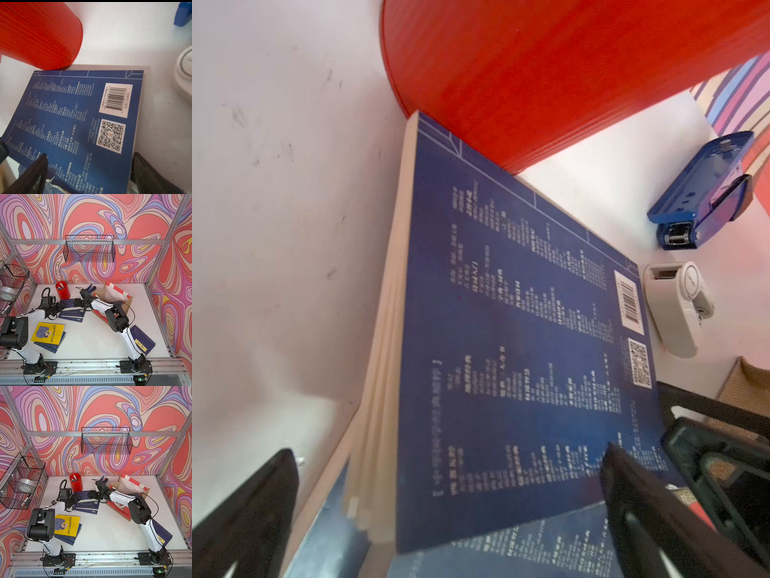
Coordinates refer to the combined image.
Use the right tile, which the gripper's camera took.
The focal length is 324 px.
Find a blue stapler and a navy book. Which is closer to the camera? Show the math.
Blue stapler: at (703, 195), depth ≈ 25.1 cm
Navy book: at (508, 324), depth ≈ 12.5 cm
Depths: 12.5 < 25.1
Closer to the camera: navy book
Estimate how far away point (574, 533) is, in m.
0.155
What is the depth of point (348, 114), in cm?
13.3
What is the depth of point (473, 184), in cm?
13.1
